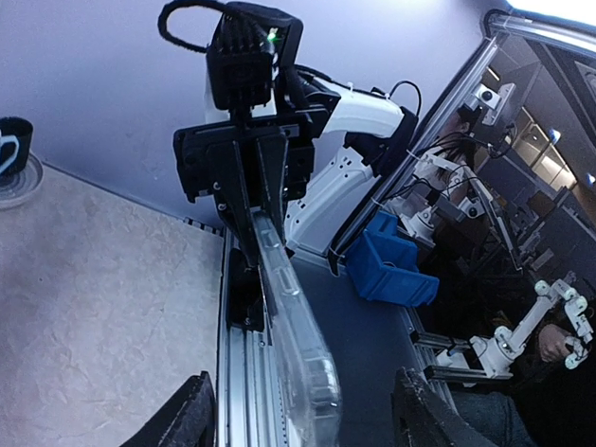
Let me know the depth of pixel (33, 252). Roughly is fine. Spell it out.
Forty-two centimetres
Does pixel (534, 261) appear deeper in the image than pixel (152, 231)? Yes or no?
Yes
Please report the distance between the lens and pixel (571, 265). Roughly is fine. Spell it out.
Two hundred forty-one centimetres
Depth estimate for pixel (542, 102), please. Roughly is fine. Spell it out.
Three hundred twenty-three centimetres
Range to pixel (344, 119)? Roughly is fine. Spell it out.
Thirty-nine centimetres
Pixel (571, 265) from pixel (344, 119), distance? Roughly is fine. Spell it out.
Three hundred twenty-eight centimetres
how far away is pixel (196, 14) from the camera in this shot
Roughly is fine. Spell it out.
Fifty-two centimetres
